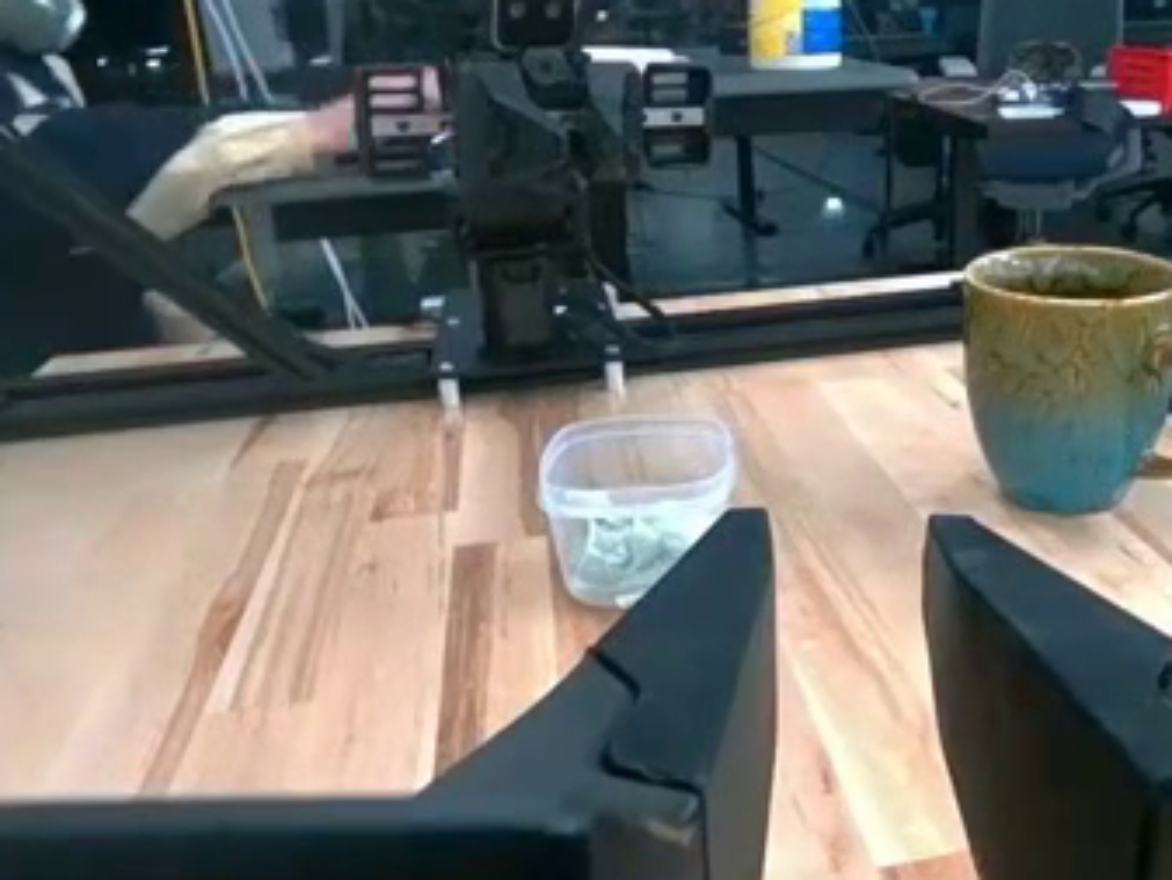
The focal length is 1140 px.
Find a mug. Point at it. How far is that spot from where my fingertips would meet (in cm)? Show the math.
Where the fingertips would meet: at (863, 556), depth ≈ 10.9 cm
Mug: at (1072, 307), depth ≈ 48.8 cm
Ahead = object depth - fingertip depth = 48.8 - 10.9 = 37.9 cm
Right of the fingertips ≈ 12.7 cm
Down from the fingertips ≈ -4.2 cm
Straight-line distance = √(ahead² + right² + down²) = √(37.9² + 12.7² + (-4.2)²) = 40.2 cm
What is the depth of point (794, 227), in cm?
396.4
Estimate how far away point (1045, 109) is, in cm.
256.9
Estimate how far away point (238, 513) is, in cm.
57.7
